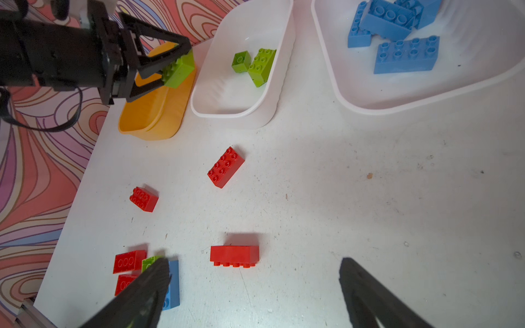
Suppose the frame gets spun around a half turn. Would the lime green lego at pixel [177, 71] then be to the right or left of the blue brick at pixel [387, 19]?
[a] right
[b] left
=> [a]
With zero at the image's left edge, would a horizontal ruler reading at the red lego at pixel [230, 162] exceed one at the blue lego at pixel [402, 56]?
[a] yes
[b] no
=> [b]
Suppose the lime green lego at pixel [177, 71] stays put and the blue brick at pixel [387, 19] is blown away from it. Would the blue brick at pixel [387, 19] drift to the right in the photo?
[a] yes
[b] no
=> [a]
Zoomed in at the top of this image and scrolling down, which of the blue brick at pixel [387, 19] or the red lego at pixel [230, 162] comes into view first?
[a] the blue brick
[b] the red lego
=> [a]
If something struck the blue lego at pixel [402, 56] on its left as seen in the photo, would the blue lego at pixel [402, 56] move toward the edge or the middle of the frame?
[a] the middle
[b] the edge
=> [b]
